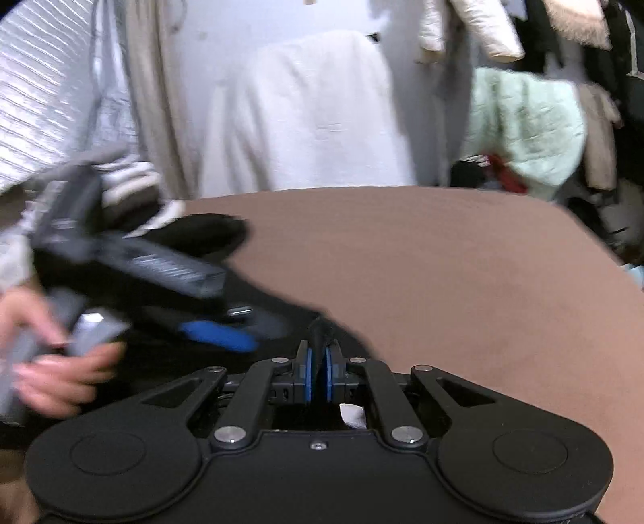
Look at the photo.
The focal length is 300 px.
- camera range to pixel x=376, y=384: 0.080 metres
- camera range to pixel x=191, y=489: 0.039 metres
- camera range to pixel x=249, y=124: 0.928 metres
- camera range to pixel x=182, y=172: 1.360 metres
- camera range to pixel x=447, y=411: 0.061 metres
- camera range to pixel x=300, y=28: 0.979 metres
